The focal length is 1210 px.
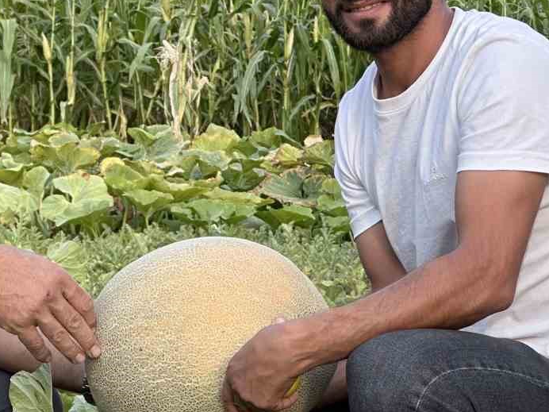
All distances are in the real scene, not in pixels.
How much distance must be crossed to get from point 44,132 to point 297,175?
1.71 meters

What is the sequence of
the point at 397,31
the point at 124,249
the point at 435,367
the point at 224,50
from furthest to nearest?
the point at 224,50 > the point at 124,249 > the point at 397,31 > the point at 435,367

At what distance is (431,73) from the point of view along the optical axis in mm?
2881

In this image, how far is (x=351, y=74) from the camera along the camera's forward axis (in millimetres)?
8124

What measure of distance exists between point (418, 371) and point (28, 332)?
94 cm

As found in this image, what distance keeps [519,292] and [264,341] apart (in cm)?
60

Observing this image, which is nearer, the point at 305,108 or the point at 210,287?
the point at 210,287

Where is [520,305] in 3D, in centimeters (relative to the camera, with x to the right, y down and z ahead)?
(54, 22, 276)

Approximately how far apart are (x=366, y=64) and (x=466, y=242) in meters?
5.71

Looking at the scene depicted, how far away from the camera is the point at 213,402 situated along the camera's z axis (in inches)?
107

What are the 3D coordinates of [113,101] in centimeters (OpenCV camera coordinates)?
(-116, -75, 863)

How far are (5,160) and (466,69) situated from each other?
3895 millimetres

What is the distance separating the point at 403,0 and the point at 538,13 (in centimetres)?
613

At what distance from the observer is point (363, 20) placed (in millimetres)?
2940

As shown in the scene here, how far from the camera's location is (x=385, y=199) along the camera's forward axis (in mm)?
3032

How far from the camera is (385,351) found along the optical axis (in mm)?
2513

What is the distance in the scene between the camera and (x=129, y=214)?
617 cm

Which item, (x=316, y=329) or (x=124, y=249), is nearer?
(x=316, y=329)

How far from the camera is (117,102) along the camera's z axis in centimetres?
868

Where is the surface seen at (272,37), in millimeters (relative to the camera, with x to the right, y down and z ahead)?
(-14, -1168, 8392)

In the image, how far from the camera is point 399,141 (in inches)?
116

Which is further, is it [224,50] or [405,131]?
[224,50]

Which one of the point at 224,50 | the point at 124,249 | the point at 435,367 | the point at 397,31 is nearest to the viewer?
the point at 435,367
